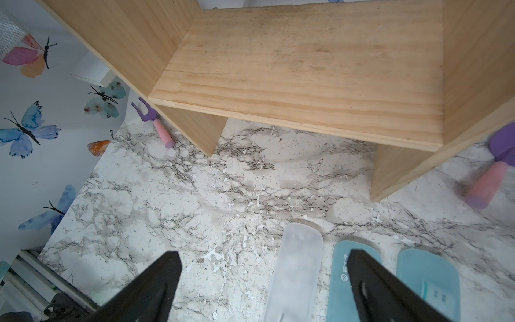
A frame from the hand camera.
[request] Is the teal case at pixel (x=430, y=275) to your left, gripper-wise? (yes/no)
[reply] No.
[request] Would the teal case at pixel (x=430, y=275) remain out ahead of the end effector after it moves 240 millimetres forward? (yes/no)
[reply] No.
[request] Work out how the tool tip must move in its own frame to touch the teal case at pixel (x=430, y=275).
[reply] 265 millimetres right, 188 millimetres down, 115 millimetres forward.
